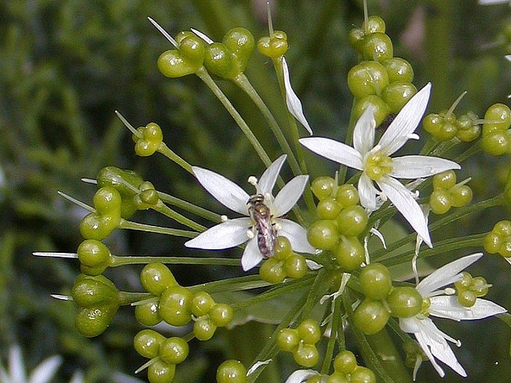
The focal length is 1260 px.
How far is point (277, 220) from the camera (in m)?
0.14
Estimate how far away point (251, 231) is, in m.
0.14
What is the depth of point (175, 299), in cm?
13.8
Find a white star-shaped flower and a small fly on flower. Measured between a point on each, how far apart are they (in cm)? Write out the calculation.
White star-shaped flower: pixel (384, 161), depth ≈ 14.1 cm
Small fly on flower: pixel (262, 224), depth ≈ 13.6 cm
Difference across the image ≈ 1.5 cm
Depth difference = 14.1 - 13.6 = 0.5 cm
Distance = sqrt(difference across the image^2 + depth difference^2) = sqrt(1.5^2 + 0.5^2) = 1.6 cm
